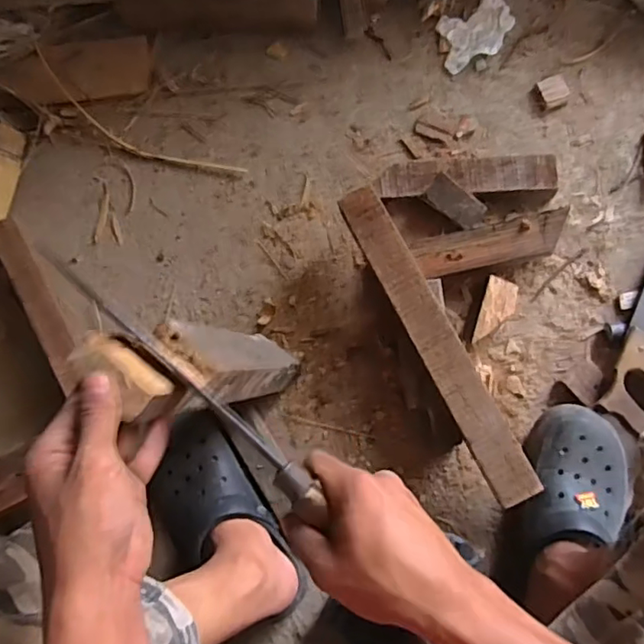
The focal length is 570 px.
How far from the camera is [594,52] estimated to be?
81.0cm

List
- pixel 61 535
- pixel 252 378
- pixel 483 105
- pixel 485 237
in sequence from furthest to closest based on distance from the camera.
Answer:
pixel 483 105 → pixel 485 237 → pixel 252 378 → pixel 61 535

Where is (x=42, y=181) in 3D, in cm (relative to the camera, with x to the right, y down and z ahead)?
(-41.0, -20.6, 83.7)

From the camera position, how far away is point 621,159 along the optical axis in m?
0.777

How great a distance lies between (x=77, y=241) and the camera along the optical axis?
0.802 m

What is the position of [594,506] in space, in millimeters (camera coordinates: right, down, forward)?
(303, 205, 627)

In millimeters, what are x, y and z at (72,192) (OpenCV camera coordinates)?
(-370, -192, 845)

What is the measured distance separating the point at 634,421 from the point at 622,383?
0.046 metres

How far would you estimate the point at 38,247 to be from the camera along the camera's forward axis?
0.773 metres

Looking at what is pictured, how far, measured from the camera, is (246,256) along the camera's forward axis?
0.803m

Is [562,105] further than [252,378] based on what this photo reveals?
Yes

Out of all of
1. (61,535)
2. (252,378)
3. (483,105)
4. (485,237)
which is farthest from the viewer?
(483,105)

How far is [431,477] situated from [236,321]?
1.093 feet

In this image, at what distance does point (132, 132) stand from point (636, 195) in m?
0.725

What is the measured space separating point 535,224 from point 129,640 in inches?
24.95

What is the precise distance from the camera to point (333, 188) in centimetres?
80.6

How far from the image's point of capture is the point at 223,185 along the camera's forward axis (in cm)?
82.3

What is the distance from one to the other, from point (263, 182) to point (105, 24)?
0.339 meters

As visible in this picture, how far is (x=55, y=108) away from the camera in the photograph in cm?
85.2

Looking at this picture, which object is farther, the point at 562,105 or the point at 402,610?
the point at 562,105

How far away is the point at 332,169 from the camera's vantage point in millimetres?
814

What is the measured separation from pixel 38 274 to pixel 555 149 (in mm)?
726

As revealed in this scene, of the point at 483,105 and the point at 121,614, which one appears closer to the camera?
the point at 121,614
